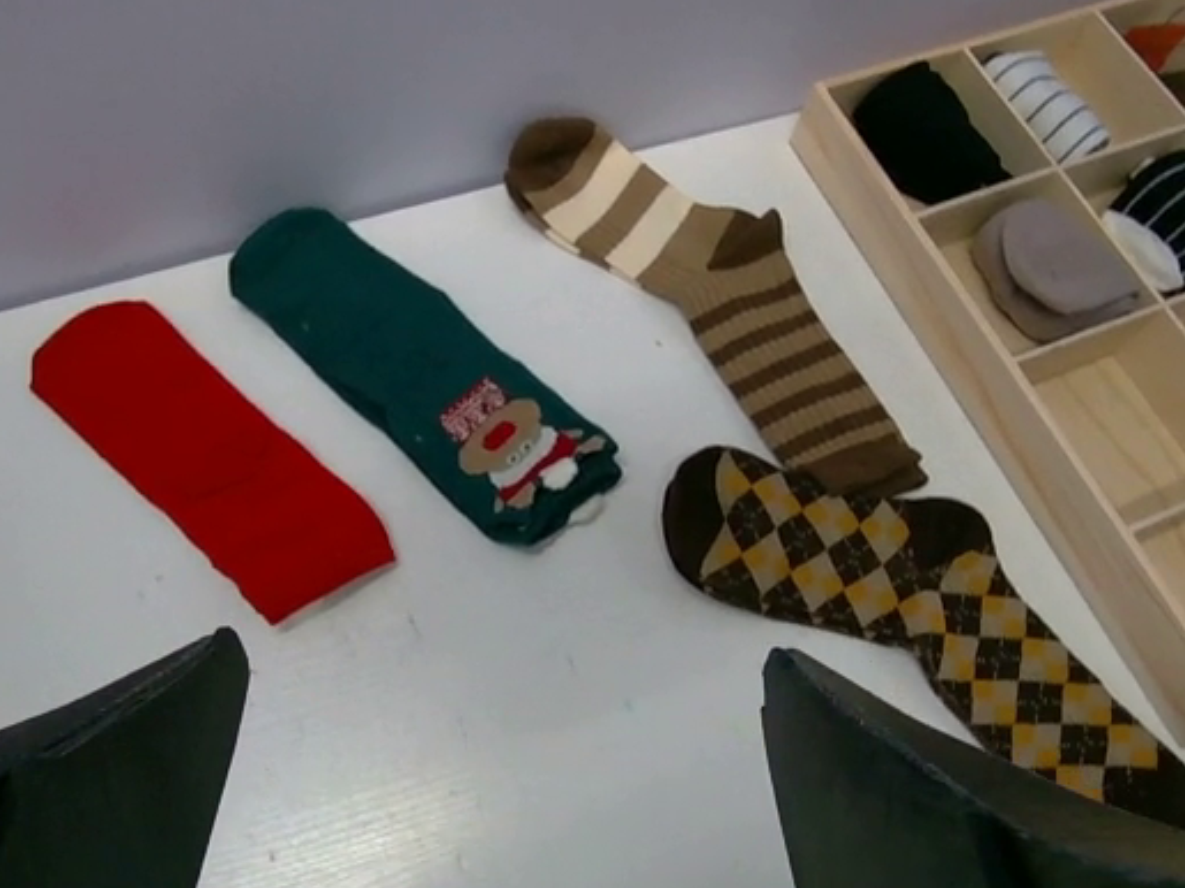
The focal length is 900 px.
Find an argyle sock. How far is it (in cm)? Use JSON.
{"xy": [900, 573], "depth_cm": 49.0}
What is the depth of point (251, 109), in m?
0.477
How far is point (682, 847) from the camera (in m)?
0.444
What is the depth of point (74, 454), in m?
0.501
